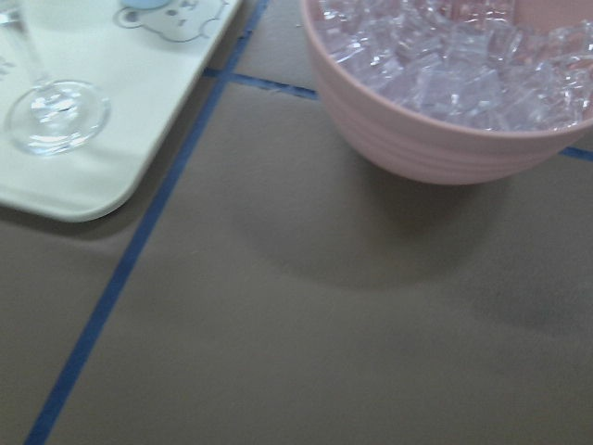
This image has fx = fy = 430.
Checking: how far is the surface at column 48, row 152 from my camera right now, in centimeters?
29.9
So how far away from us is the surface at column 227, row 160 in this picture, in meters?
0.305
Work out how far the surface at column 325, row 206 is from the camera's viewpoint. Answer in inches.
11.4
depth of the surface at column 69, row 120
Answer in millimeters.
313
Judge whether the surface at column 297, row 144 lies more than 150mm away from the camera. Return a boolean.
true
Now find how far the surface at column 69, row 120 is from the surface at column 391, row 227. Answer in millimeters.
242
